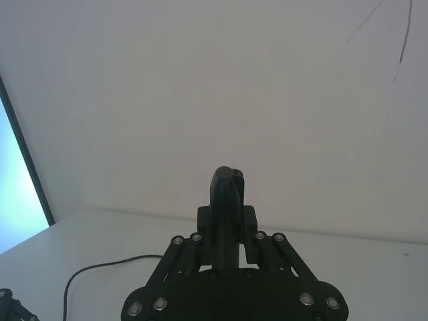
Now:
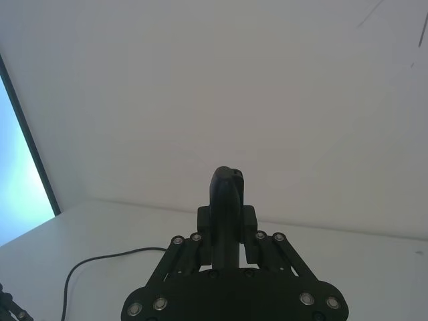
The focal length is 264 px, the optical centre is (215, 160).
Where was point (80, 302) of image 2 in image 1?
[80, 310]
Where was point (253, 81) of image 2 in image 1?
[247, 93]
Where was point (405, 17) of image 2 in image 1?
[387, 35]
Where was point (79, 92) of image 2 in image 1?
[77, 102]
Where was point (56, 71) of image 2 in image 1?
[53, 82]
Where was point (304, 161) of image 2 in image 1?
[297, 168]
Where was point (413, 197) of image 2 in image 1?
[400, 202]
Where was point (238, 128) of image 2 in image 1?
[233, 137]
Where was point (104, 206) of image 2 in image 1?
[100, 215]
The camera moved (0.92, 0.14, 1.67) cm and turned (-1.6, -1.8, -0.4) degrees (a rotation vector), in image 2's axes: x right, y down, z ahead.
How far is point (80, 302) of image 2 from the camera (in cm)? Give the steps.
Match in image 1: (80, 310)
Lens distortion: small
With the camera's turn undone = (80, 310) rotated by (1.6, 1.8, 0.4) degrees = (91, 297)
Disparity in x = 91 - 80 = 11 px
Pixels from centre = 91 - 215 = -124 px
Depth = (focal length × move right - pixels from centre × move ahead) / disparity = (264 × 0.92 - (-124) × 1.67) / 11 = (242.88 - (-207.08)) / 11 = 449.96 / 11 = 40.9 cm
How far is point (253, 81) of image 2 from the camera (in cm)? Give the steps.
Match in image 1: (247, 93)
Lens distortion: small
With the camera's turn undone = (247, 93) rotated by (1.6, 1.8, 0.4) degrees = (256, 85)
Disparity in y = 85 - 81 = 4 px, too small to triangulate
Estimated depth ≈ 47.7 cm
